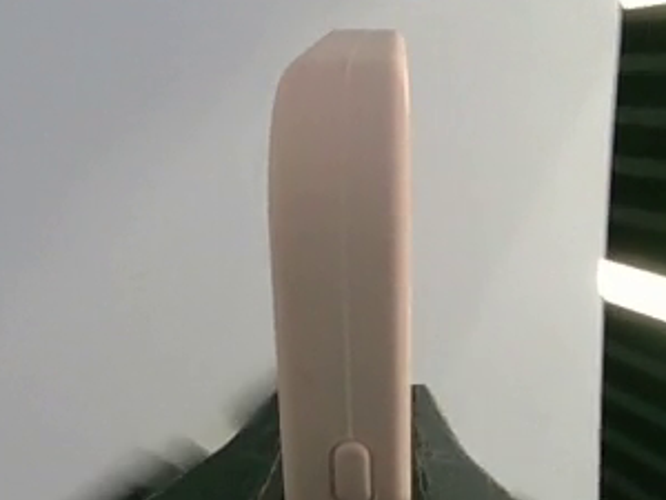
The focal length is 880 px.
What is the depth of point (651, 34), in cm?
252.8
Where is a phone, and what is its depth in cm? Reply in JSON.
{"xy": [338, 158], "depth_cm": 7.9}
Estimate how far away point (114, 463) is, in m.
0.73
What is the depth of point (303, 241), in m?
0.08
